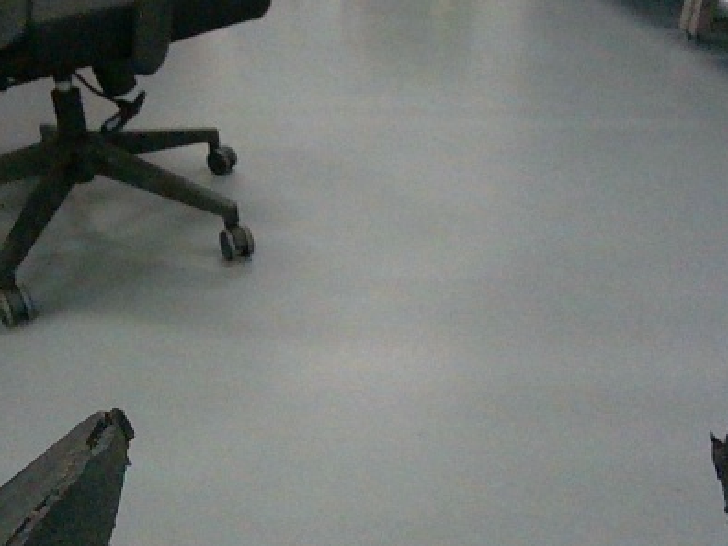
Question: Which is at less depth: the surface at x=467, y=535 or the surface at x=96, y=464?
Answer: the surface at x=96, y=464

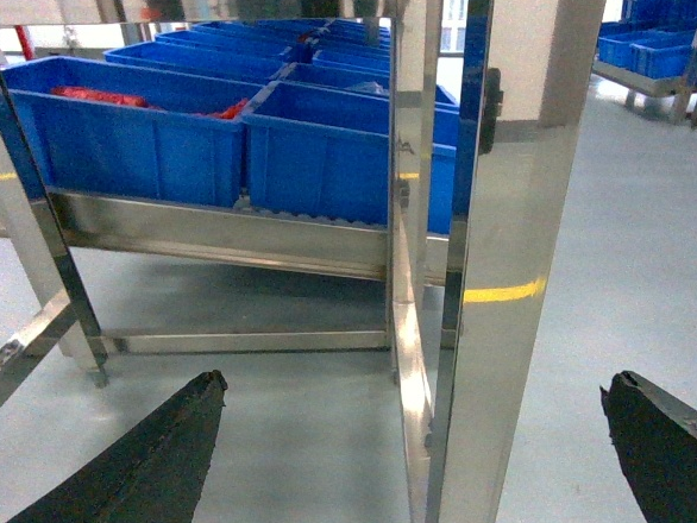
Question: Which is at less depth: the surface at x=286, y=132 or the rack post located at x=479, y=279?
Answer: the rack post located at x=479, y=279

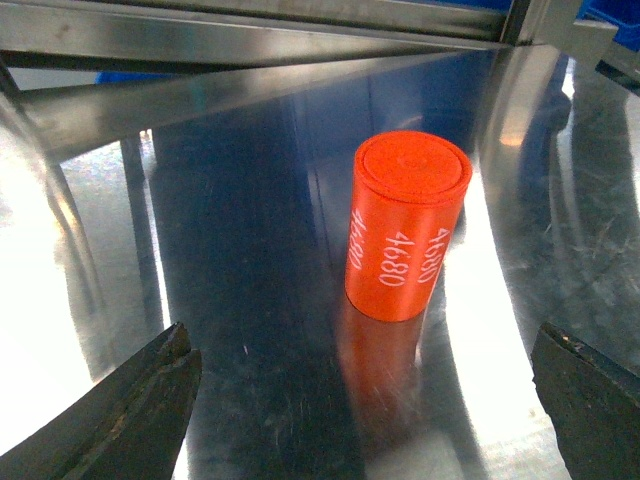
Question: Which is at less depth: the upright orange cylindrical capacitor located at x=408, y=223 or the surface at x=420, y=281?
Answer: the upright orange cylindrical capacitor located at x=408, y=223

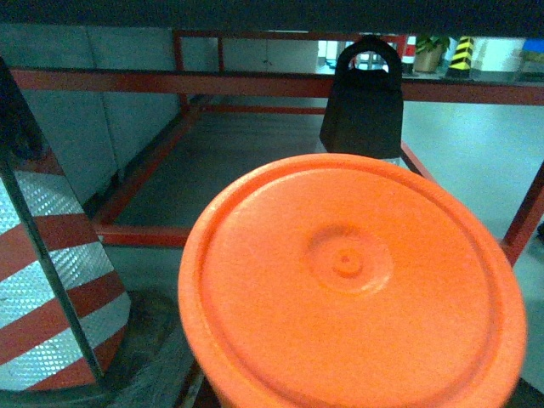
Question: Which is at less depth: the surface at x=62, y=247 or the surface at x=102, y=333?
Answer: the surface at x=62, y=247

